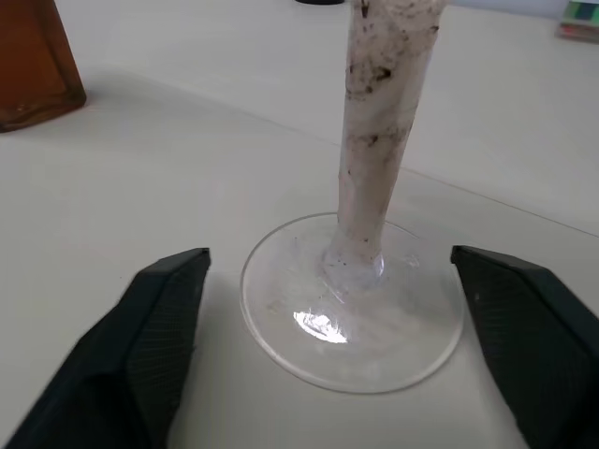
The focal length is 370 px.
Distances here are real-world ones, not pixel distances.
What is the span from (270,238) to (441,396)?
74 millimetres

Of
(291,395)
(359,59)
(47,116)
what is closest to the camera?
(359,59)

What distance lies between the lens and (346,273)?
116mm

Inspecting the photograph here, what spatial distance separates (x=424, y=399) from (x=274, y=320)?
1.80 inches

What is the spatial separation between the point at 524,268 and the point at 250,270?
0.080m

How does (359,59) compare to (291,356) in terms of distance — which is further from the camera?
(291,356)

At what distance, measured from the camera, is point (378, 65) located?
0.211 feet

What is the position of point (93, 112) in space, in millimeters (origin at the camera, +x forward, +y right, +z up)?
(221, -123, 68)

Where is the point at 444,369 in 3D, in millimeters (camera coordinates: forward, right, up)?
(101, 41, -40)

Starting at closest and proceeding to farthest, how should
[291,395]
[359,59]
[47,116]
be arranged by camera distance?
[359,59], [291,395], [47,116]

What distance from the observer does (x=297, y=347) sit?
104mm

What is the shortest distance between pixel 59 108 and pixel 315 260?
18.6 centimetres

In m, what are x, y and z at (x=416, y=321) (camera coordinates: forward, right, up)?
(0.110, 0.036, -0.029)

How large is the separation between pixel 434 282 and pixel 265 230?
6.2 cm

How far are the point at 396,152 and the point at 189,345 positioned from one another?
6.1 centimetres

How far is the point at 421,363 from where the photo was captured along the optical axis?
0.332 ft

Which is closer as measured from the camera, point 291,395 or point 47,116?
point 291,395

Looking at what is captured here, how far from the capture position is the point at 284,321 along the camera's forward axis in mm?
110

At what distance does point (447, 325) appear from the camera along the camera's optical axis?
109mm

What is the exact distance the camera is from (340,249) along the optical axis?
10.9cm

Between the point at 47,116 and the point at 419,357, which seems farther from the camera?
the point at 47,116

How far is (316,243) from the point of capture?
0.132 metres

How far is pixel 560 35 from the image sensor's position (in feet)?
1.207
